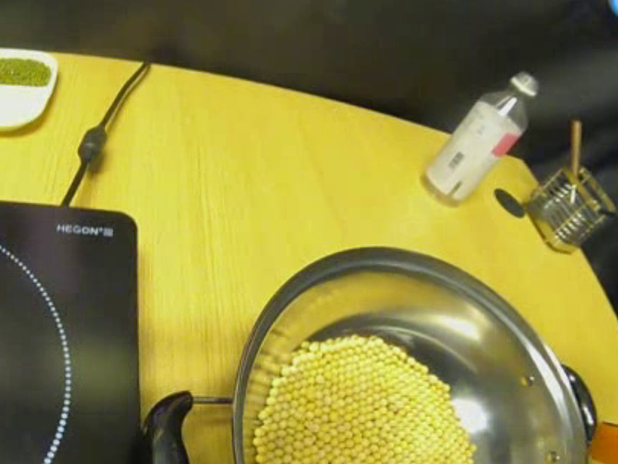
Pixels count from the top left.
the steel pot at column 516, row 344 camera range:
325 mm
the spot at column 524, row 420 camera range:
306 mm
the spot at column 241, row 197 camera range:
405 mm
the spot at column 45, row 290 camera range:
217 mm
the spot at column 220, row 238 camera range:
361 mm
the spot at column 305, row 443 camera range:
264 mm
